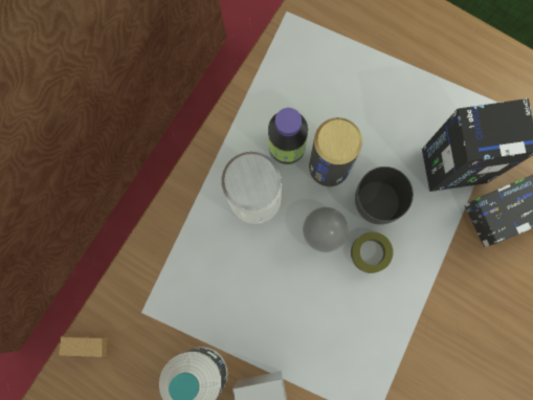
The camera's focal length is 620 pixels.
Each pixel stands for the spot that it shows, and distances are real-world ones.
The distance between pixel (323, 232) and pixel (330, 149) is 4.5 in.
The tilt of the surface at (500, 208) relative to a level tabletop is 0 deg.
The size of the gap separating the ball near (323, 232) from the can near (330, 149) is 1.2 in.
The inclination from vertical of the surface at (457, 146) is 0 deg.
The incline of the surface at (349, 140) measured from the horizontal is 0 deg.
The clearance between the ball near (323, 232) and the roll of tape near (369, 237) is 0.5 in.
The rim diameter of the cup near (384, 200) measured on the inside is 2.5 in.
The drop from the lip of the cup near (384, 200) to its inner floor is 2.3 in.
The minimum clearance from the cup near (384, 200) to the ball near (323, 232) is 0.7 in.
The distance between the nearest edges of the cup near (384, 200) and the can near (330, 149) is 0.7 in.
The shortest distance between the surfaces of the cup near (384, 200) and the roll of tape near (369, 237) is 0.4 in.
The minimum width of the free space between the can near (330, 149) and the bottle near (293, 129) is 0.4 in.
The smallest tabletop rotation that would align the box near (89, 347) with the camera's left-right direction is 3 deg.
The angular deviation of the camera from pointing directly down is 10 deg.
